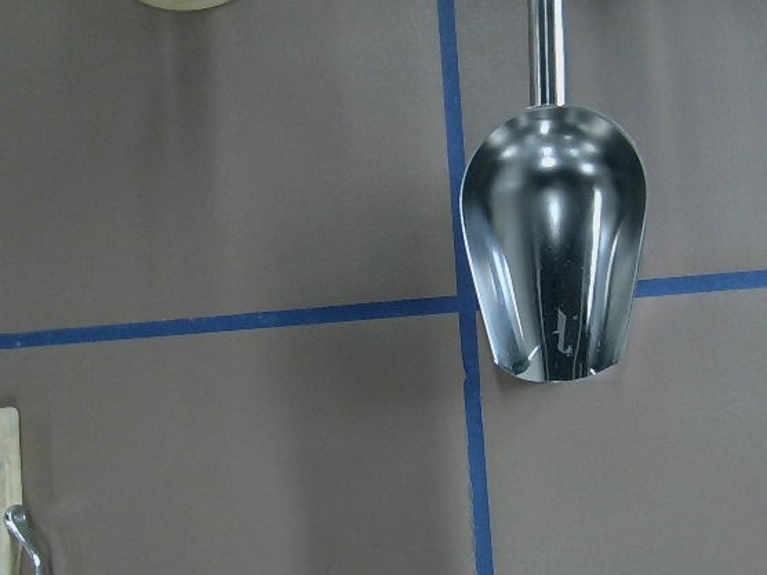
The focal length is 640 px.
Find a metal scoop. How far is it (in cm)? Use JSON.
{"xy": [553, 193], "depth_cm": 33.6}
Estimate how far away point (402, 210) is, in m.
0.383
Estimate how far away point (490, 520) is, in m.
0.369
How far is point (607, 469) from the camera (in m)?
0.363
